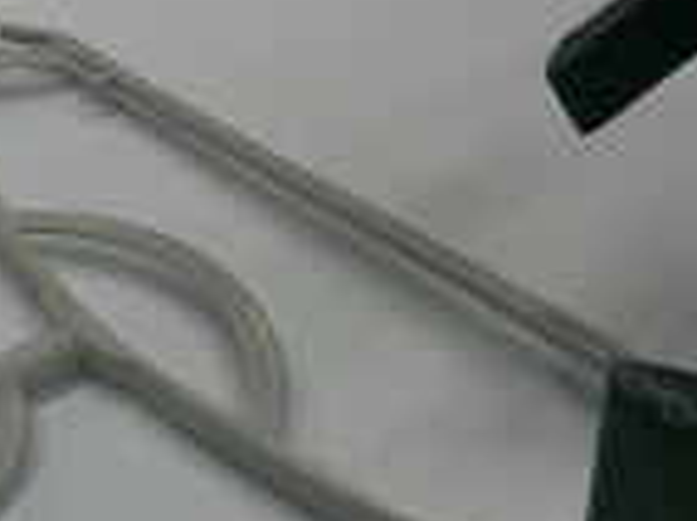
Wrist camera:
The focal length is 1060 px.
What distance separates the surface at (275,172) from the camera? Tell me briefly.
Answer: The distance between the lens and the surface at (275,172) is 35.7 cm.
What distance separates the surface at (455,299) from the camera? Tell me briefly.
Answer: The distance between the lens and the surface at (455,299) is 33.0 cm.
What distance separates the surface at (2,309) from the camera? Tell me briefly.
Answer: The distance between the lens and the surface at (2,309) is 29.3 cm.
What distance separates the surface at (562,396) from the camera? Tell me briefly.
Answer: The distance between the lens and the surface at (562,396) is 30.2 cm.
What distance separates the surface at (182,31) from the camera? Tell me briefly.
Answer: The distance between the lens and the surface at (182,31) is 45.4 cm.
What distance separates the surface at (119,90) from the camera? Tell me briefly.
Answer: The distance between the lens and the surface at (119,90) is 39.2 cm.
